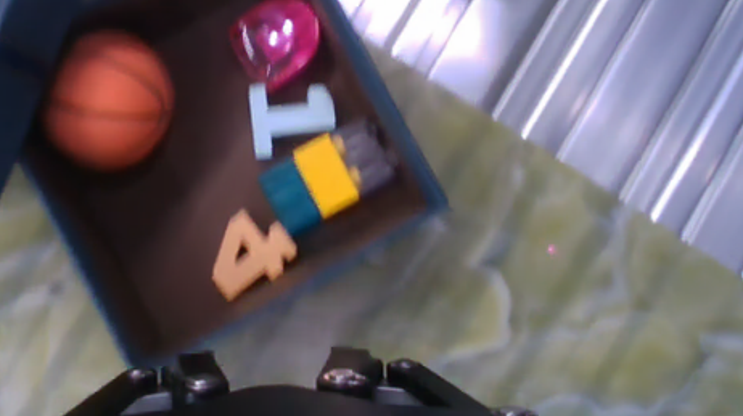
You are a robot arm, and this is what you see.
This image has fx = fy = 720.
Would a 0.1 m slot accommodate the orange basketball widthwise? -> yes
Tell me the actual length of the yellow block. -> approximately 0.035 m
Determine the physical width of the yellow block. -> approximately 0.020 m
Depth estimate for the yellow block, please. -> approximately 0.337 m
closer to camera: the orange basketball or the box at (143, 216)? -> the orange basketball
